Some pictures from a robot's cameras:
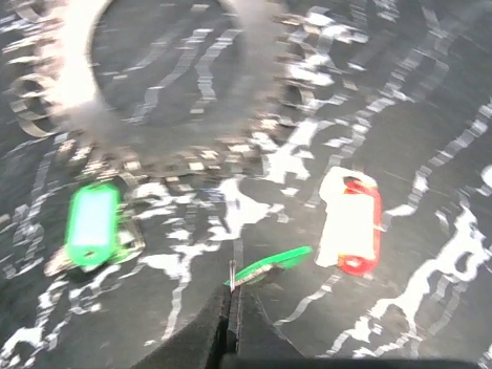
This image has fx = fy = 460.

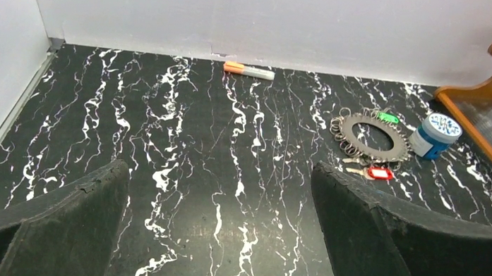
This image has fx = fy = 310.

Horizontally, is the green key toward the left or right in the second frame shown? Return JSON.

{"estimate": "right"}

